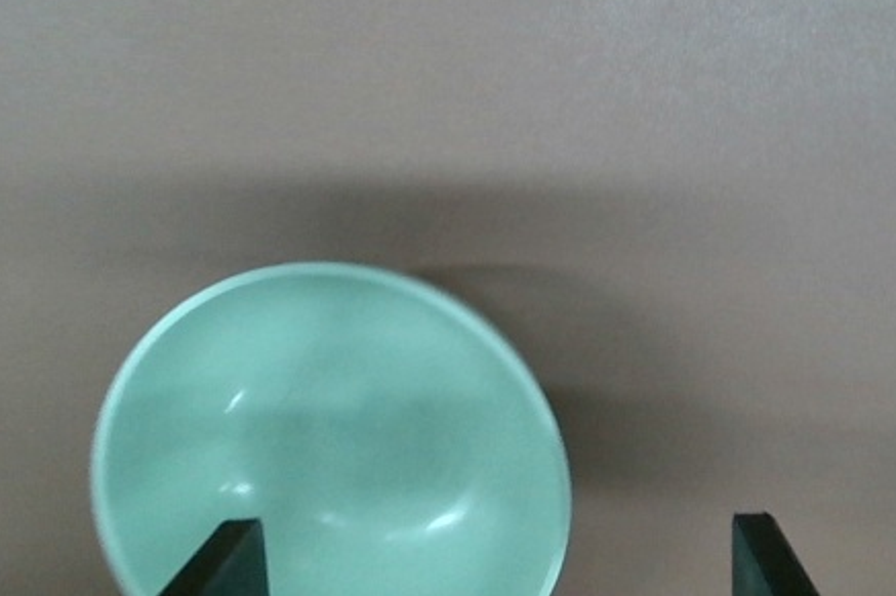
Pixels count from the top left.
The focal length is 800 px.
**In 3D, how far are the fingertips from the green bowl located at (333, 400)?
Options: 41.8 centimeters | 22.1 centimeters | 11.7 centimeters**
11.7 centimeters

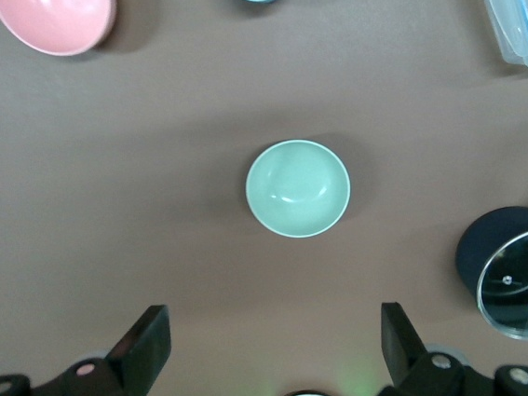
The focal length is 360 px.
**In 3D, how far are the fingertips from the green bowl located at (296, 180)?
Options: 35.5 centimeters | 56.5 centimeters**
35.5 centimeters

